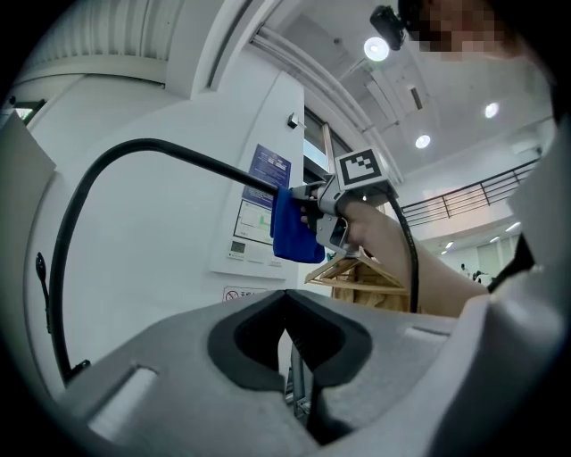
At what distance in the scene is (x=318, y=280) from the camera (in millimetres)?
557

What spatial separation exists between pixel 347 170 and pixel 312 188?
0.07 meters

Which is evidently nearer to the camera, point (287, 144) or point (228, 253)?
point (228, 253)

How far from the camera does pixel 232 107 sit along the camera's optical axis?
2.688 ft

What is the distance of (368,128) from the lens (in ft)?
8.84

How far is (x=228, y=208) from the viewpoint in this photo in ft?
2.15

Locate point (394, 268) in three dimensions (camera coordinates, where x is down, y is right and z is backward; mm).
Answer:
(61, 158, -158)

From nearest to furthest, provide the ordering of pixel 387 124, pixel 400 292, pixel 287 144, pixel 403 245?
1. pixel 403 245
2. pixel 400 292
3. pixel 287 144
4. pixel 387 124

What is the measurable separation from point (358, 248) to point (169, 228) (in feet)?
2.27

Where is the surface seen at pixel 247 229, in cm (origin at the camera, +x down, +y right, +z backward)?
(1.9, -19.4, -68.7)

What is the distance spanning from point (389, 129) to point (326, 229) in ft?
16.68

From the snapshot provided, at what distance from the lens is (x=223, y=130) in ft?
2.42

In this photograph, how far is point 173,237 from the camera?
49.4 centimetres

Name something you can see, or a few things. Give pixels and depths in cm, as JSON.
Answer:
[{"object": "cloth", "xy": [293, 235], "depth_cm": 26.8}]

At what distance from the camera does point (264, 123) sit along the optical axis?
96.0cm

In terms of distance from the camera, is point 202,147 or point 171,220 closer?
point 171,220

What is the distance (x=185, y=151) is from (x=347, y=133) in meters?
3.88

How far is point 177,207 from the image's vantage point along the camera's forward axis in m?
0.52
